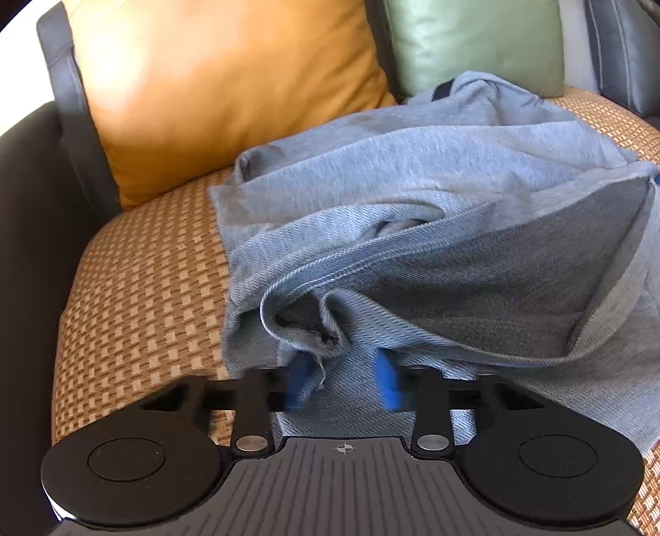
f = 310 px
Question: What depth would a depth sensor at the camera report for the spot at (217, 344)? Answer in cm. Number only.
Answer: 19.9

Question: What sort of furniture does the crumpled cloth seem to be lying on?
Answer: A cushioned seat, like a sofa

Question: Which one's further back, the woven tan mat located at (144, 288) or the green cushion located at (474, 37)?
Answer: green cushion

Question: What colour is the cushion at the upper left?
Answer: Orange

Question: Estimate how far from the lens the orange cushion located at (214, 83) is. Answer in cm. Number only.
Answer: 26.9

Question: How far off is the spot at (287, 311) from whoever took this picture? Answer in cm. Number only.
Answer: 15.7

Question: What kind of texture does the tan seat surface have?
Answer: A woven, basket-like texture

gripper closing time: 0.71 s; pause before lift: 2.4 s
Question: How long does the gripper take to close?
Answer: The gripper takes 0.71 s to close.

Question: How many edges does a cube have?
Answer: Twelve edges

